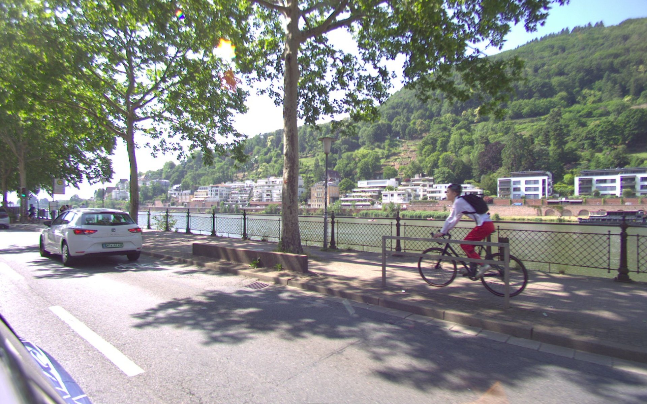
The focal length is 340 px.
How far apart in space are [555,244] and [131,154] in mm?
18658

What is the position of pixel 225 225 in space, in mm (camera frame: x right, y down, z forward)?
(-4318, 1111, 15573)

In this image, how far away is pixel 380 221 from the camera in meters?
10.4

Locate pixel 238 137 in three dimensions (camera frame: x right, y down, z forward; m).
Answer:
(-4.93, -3.78, 20.73)

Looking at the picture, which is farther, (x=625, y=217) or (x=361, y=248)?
(x=361, y=248)

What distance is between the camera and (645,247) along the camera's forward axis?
6.40 meters

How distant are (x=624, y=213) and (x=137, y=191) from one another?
19.4 metres

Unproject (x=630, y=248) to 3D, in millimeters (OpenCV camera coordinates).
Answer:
(6129, 920, 6609)

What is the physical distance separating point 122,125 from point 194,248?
16.0 m

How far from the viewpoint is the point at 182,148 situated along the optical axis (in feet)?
63.8

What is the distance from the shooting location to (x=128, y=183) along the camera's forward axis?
58.3ft

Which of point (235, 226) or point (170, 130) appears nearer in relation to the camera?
point (235, 226)

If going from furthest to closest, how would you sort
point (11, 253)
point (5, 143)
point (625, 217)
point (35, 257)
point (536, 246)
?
1. point (5, 143)
2. point (11, 253)
3. point (35, 257)
4. point (625, 217)
5. point (536, 246)

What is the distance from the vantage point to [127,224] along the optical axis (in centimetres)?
836

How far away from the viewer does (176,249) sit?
1026 cm

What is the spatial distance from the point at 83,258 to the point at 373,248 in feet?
25.5

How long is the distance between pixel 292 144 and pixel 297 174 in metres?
0.85

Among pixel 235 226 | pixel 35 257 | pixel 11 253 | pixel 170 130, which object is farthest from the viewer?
pixel 170 130

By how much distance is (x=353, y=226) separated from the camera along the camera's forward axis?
436 inches

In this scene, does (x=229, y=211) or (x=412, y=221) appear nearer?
(x=412, y=221)

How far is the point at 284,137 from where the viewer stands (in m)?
9.62

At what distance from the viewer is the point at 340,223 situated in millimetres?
11385

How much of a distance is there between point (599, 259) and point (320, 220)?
763 cm
